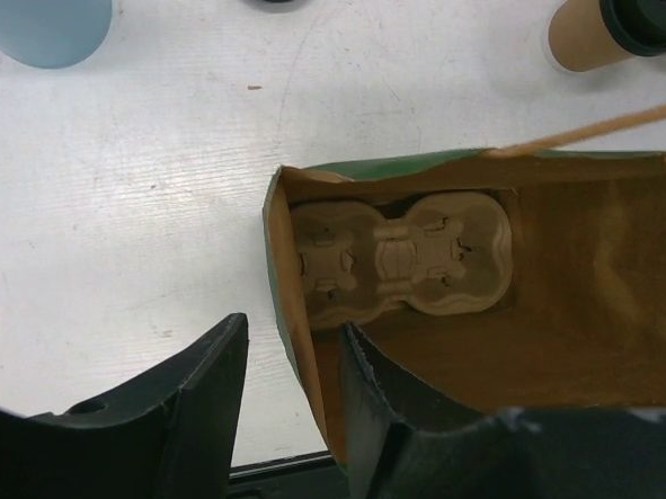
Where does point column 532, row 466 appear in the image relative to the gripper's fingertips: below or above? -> Below.
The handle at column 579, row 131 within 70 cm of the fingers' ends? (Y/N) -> Y.
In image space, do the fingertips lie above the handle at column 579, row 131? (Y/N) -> N.
